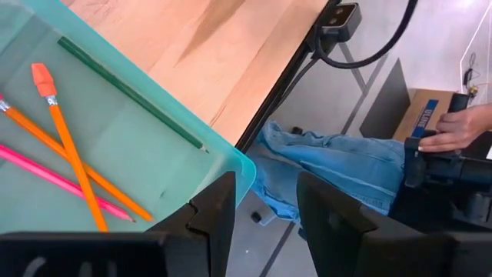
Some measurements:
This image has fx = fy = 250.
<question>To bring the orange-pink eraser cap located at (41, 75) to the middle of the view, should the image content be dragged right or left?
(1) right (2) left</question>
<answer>(1) right</answer>
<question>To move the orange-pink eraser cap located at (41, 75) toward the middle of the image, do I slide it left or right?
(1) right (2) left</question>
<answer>(1) right</answer>
